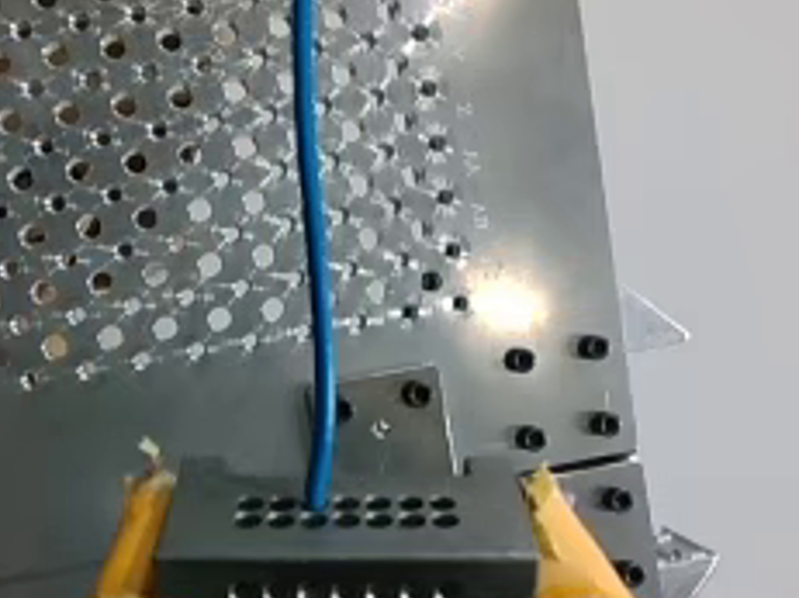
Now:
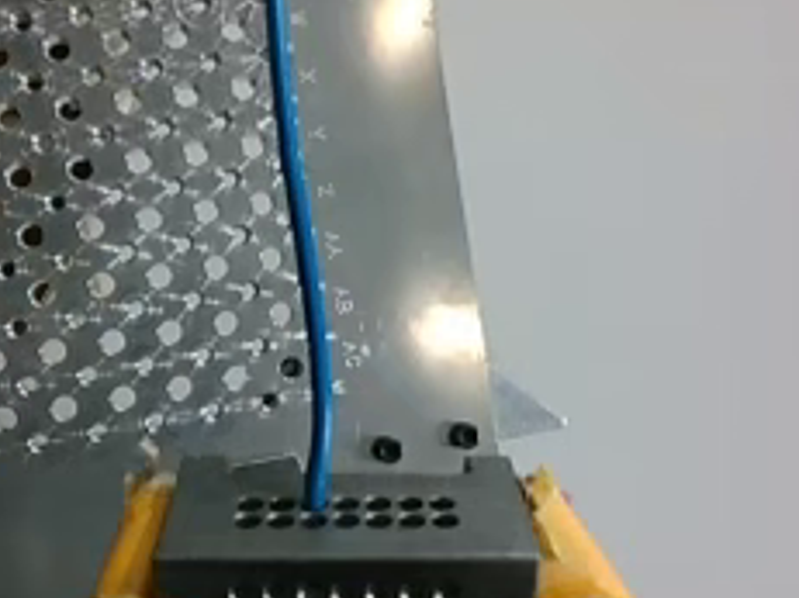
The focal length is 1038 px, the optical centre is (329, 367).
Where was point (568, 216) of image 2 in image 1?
[690, 138]
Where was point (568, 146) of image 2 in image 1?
[691, 70]
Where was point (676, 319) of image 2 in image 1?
[794, 240]
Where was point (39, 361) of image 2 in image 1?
[197, 274]
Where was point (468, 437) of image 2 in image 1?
[598, 348]
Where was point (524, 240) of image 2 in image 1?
[646, 162]
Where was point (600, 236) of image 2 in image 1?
[720, 159]
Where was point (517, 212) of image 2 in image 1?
[640, 135]
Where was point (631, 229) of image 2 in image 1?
[751, 152]
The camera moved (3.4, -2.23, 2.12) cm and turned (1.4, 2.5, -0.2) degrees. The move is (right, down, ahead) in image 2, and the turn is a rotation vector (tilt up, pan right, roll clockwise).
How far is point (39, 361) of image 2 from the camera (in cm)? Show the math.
Same point in image 1: (197, 274)
Lens distortion: small
Without the rotation = (197, 274) rotated by (-1.4, -2.5, 0.2) degrees = (151, 298)
Shift in x = 151 − 39 = 112 px
Pixels from centre = 151 − 329 = -178 px
Depth = (focal length × move right − pixels from centre × move ahead) / shift = (1038 × 3.4 − (-178) × 2.12) / 112 = (3529.2 − (-377.36)) / 112 = 3906.56 / 112 = 34.9 cm
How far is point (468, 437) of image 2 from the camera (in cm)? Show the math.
Same point in image 1: (598, 348)
Lens distortion: small
Without the rotation = (598, 348) rotated by (-1.4, -2.5, 0.2) degrees = (550, 374)
Shift in x = 550 − 468 = 82 px
Pixels from centre = 550 − 329 = 221 px
Depth = (focal length × move right − pixels from centre × move ahead) / shift = (1038 × 3.4 − 221 × 2.12) / 82 = (3529.2 − 468.52) / 82 = 3060.68 / 82 = 37.3 cm
